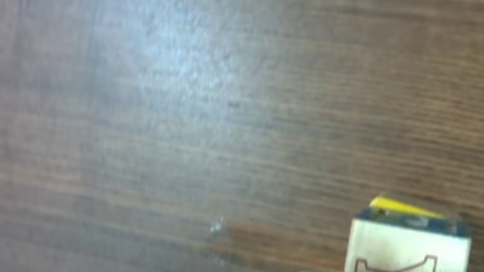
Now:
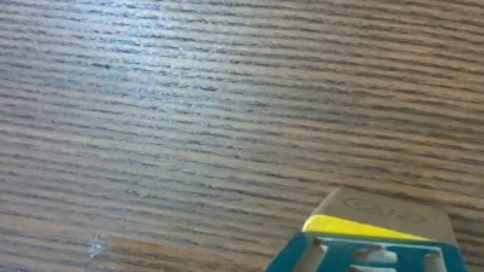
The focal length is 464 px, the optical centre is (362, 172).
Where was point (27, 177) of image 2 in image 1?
[174, 177]
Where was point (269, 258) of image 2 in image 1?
[336, 239]
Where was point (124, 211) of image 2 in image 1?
[238, 203]
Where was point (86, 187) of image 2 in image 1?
[213, 185]
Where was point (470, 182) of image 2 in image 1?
[475, 192]
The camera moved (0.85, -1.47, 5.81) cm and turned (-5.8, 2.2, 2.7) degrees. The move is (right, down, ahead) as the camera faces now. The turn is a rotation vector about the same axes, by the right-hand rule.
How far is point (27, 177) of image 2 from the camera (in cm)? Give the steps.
Same point in image 1: (174, 177)
Lens distortion: small
Without the rotation = (174, 177) rotated by (5.8, -2.2, -2.7) degrees = (152, 139)
Parallax in x = 152 - 27 = 125 px
Pixels from centre = 152 - 362 = -210 px
Depth = (focal length × move right - pixels from centre × move ahead) / parallax = (464 × 0.85 - (-210) × 5.81) / 125 = (394.4 - (-1220.1)) / 125 = 1614.5 / 125 = 12.9 cm
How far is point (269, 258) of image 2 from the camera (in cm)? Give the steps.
Same point in image 1: (336, 239)
Lens distortion: small
Without the rotation = (336, 239) rotated by (5.8, -2.2, -2.7) degrees = (320, 193)
Parallax in y = 193 - 258 = -65 px
Pixels from centre = 193 - 172 = 21 px
Depth = (focal length × move down - pixels from centre × move ahead) / parallax = (464 × (-1.47) - 21 × 5.81) / (-65) = (-682.08 - 122.01) / (-65) = -804.09 / (-65) = 12.4 cm
